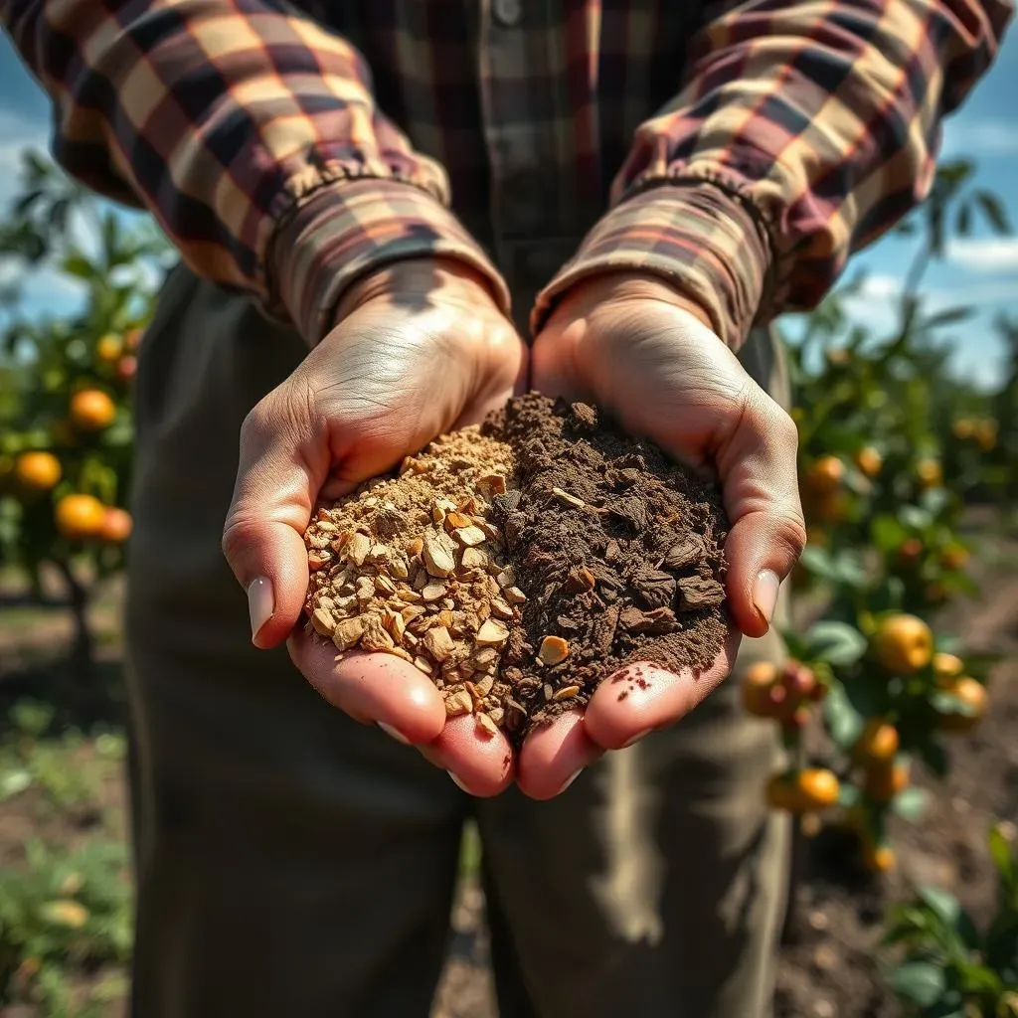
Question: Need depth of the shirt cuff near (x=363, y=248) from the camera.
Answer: 67.6 cm

